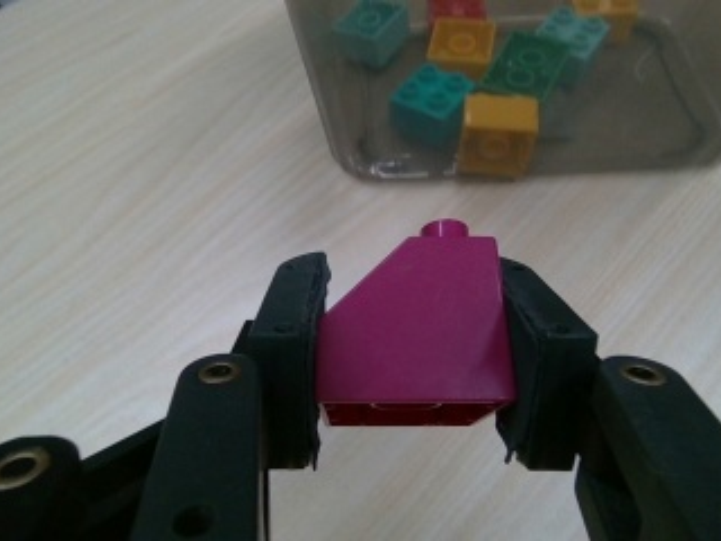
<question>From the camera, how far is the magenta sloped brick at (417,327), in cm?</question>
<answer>8.8</answer>
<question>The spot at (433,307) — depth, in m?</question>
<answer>0.090</answer>
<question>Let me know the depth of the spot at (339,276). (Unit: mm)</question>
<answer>221</answer>
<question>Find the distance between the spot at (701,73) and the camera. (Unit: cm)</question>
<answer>17.8</answer>
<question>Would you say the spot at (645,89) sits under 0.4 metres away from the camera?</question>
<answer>yes</answer>
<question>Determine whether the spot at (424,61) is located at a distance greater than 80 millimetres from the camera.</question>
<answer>yes</answer>
